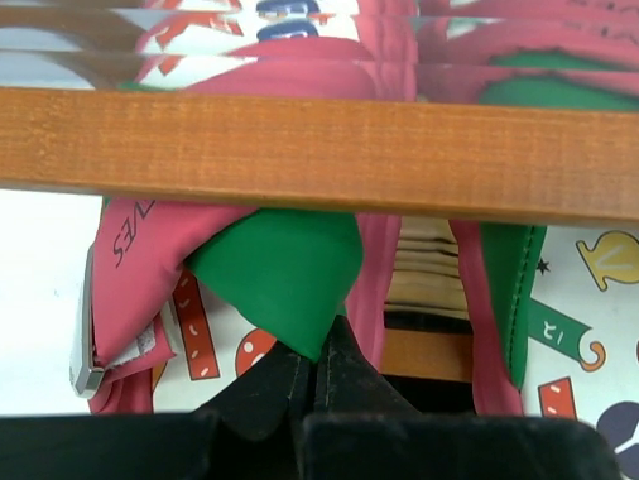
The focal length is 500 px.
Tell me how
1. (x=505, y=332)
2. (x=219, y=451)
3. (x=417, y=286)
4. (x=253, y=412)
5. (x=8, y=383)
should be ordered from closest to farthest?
1. (x=219, y=451)
2. (x=253, y=412)
3. (x=505, y=332)
4. (x=417, y=286)
5. (x=8, y=383)

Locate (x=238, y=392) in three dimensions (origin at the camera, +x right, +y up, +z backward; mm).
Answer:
(-14, -26, -85)

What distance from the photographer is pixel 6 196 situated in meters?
0.433

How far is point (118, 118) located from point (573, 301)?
0.153 meters

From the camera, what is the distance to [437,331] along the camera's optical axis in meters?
0.211

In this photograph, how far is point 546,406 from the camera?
163mm

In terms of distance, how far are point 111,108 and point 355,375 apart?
7.0 centimetres

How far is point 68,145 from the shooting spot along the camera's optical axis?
3.86 inches

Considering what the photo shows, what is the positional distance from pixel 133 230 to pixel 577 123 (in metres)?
0.105

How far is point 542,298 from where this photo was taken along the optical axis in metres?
0.169

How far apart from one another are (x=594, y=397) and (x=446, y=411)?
9.4 cm

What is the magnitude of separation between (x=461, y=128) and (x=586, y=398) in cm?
12.3

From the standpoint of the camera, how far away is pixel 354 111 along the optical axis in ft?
0.301

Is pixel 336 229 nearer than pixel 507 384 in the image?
Yes

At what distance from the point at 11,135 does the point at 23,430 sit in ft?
0.276

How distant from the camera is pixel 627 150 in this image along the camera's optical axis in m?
0.083

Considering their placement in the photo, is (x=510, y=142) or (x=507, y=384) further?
(x=507, y=384)

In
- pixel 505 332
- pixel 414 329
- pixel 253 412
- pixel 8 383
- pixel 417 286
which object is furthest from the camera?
pixel 8 383

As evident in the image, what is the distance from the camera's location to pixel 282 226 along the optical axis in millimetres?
111

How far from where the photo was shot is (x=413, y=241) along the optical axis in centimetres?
26.7

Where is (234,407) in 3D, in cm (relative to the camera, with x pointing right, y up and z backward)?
(-1.3, -2.6, -7.6)

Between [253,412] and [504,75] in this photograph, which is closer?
[253,412]

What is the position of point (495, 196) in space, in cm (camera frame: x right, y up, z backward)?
(3.1, 0.8, -8.5)
